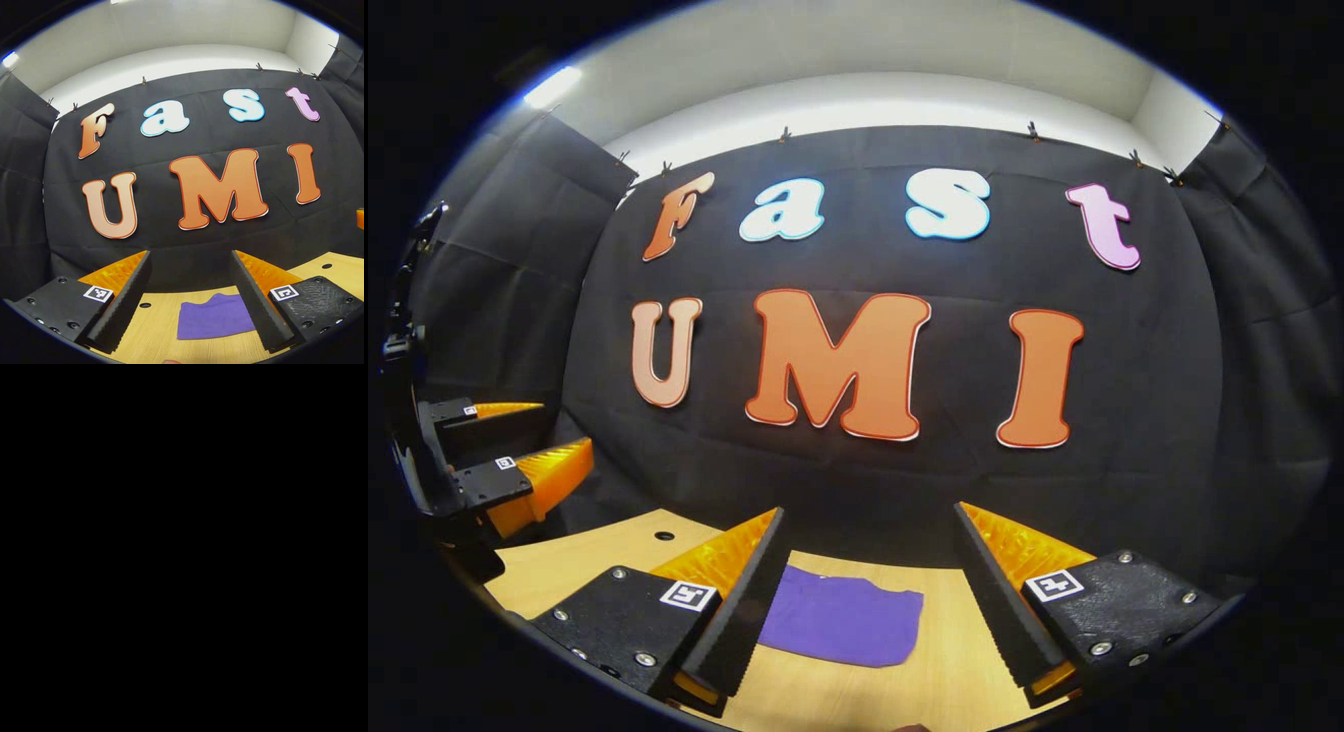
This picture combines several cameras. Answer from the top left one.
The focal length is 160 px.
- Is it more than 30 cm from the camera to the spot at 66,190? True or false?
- true
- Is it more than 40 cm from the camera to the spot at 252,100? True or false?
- true
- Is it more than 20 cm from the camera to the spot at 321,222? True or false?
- true
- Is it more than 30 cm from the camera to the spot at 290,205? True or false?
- true
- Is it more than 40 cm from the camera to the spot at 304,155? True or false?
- true
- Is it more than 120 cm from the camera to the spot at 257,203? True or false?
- false
